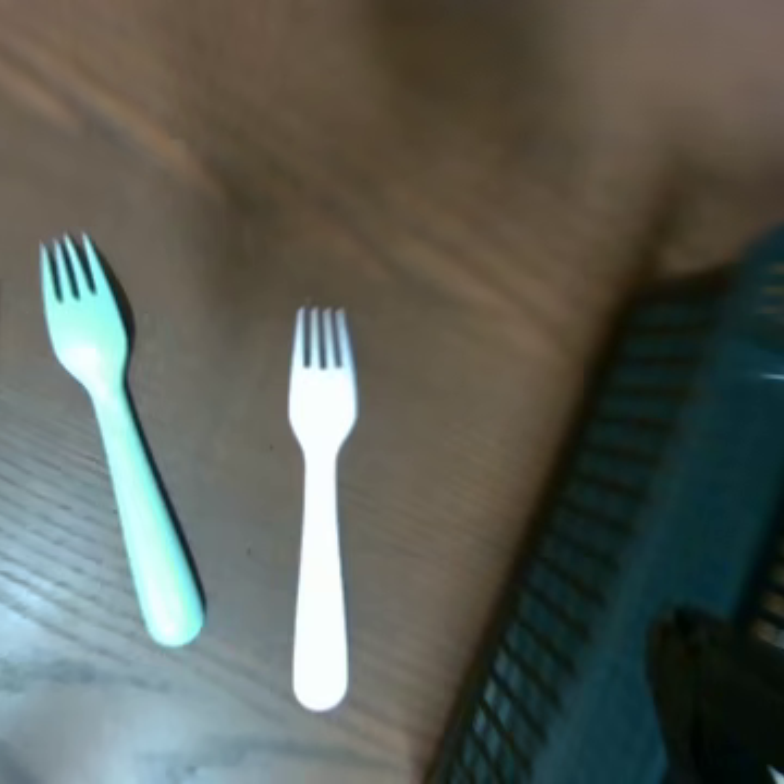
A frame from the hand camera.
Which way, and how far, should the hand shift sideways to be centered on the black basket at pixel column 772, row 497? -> 8.0 in right.
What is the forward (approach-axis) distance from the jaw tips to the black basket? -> 7.4 in.
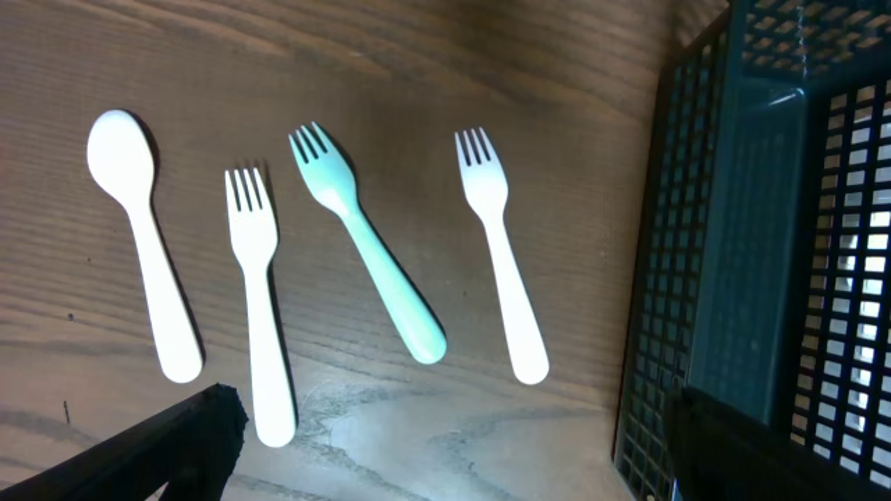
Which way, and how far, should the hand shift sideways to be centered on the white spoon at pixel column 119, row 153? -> 7.4 in left.
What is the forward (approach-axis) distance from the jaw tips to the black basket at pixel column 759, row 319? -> 6.7 in.
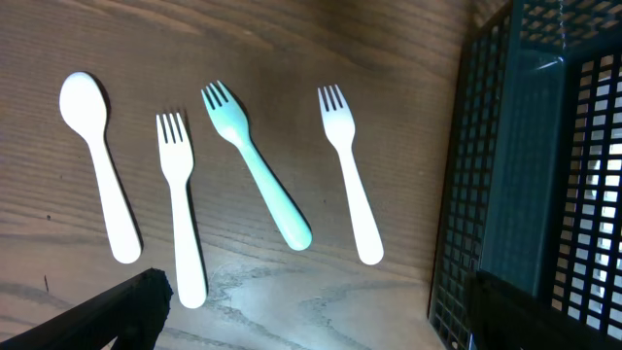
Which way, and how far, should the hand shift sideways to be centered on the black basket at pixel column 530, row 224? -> 7.9 in right.
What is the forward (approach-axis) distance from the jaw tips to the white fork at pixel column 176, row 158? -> 6.6 in.
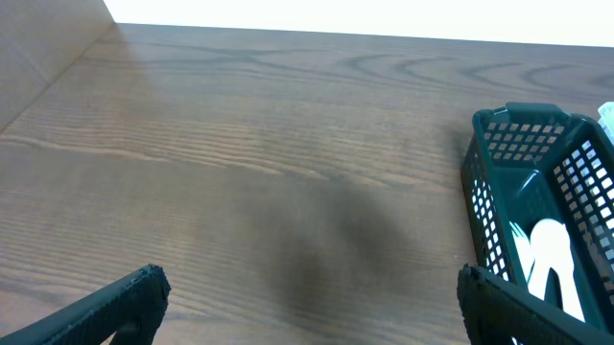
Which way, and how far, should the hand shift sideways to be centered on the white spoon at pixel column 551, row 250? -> 9.8 in right.
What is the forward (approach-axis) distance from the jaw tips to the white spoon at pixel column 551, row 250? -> 7.1 in.
